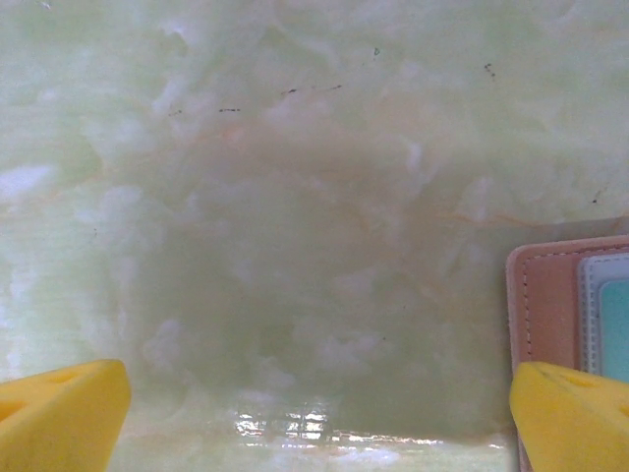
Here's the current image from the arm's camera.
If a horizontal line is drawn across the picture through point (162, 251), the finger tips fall below it.
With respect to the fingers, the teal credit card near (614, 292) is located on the right.
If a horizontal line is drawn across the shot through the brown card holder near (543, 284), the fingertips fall below it.
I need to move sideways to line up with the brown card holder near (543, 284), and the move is 5.8cm to the right.
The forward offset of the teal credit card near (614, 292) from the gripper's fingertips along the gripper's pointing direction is 1.1cm.
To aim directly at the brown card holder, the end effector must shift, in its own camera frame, up.
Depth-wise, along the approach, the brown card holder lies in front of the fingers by 1.4cm.
